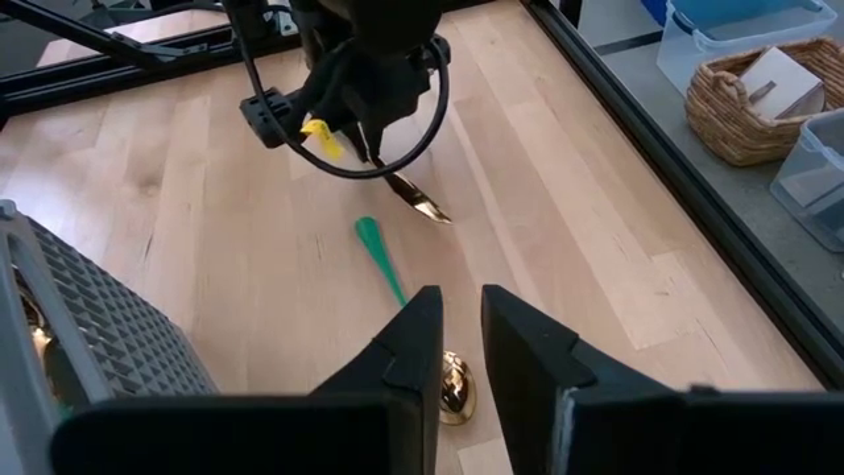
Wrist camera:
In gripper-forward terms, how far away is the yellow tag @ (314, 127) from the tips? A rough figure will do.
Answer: 23 cm
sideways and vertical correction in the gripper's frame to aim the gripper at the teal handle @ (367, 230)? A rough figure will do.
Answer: Left 6 cm, then down 8 cm
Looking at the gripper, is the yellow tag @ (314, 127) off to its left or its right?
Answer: Left
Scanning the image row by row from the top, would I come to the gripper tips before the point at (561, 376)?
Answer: Yes
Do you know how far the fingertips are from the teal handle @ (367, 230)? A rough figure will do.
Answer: 29 cm
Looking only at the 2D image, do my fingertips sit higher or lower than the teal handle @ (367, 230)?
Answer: Lower
